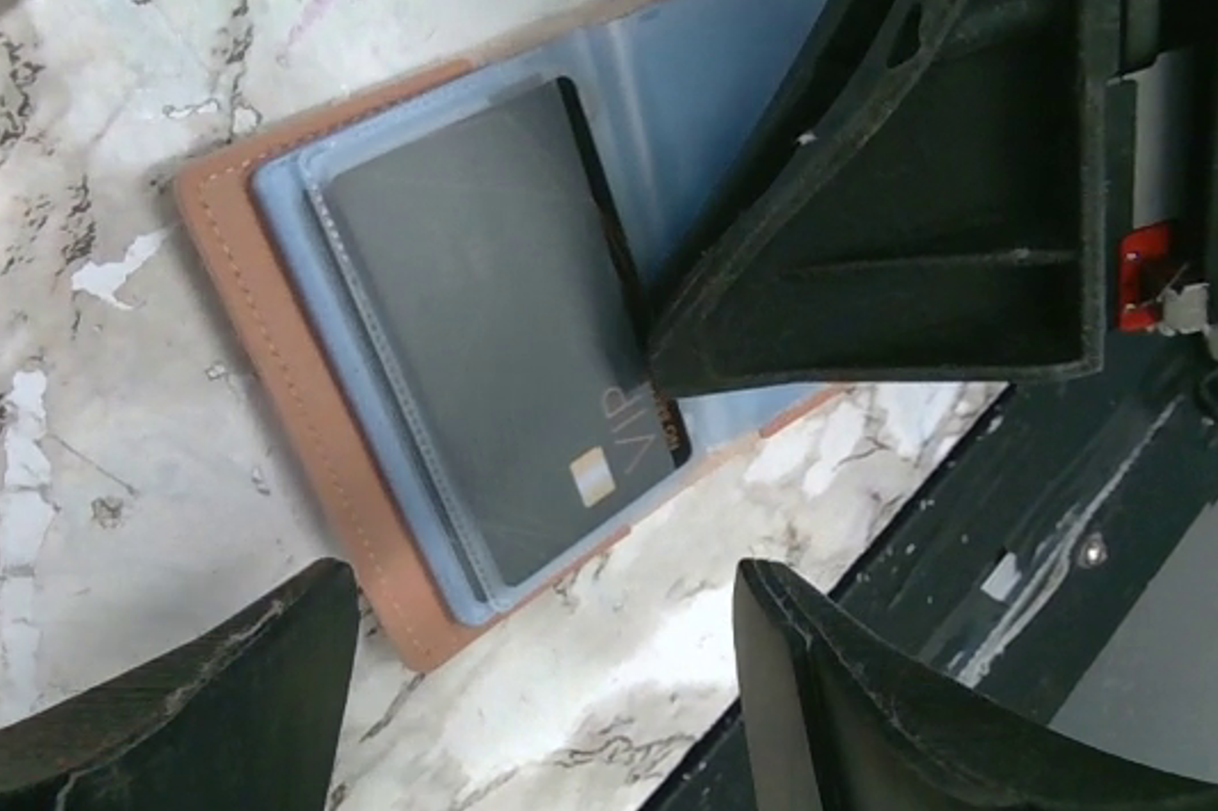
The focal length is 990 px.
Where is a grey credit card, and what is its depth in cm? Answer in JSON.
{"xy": [476, 227], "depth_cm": 18.0}
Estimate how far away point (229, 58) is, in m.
0.16
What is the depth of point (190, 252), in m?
0.16
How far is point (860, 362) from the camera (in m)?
0.19
